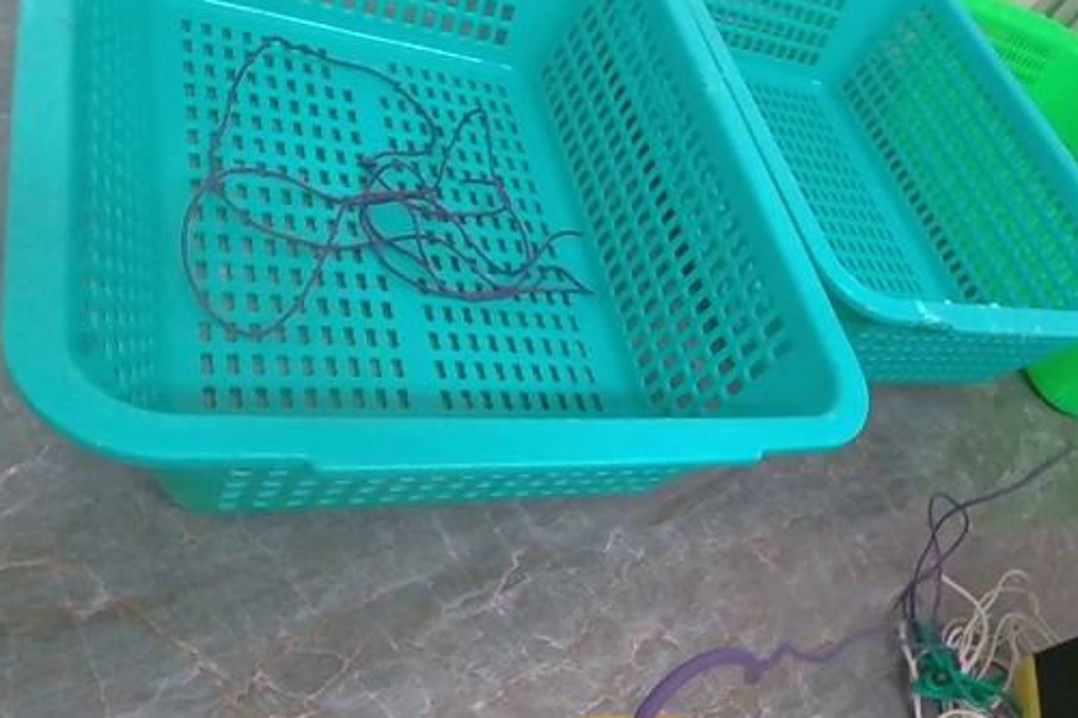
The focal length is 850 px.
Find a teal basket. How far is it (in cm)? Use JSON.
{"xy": [706, 354], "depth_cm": 36.2}
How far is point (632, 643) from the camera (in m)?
0.336
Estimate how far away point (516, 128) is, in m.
0.468
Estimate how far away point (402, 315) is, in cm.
36.5
